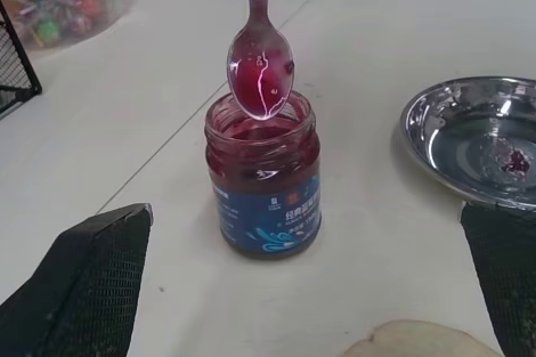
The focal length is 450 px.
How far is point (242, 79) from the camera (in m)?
0.18
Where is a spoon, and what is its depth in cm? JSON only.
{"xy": [259, 57], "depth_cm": 18.0}
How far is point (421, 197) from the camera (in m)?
0.27
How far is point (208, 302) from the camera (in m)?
0.23
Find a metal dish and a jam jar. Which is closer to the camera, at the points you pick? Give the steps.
Metal dish: pixel (529, 145), depth ≈ 28.8 cm
Jam jar: pixel (264, 162), depth ≈ 19.7 cm
Compare the depths: 19.7 < 28.8
Closer: jam jar
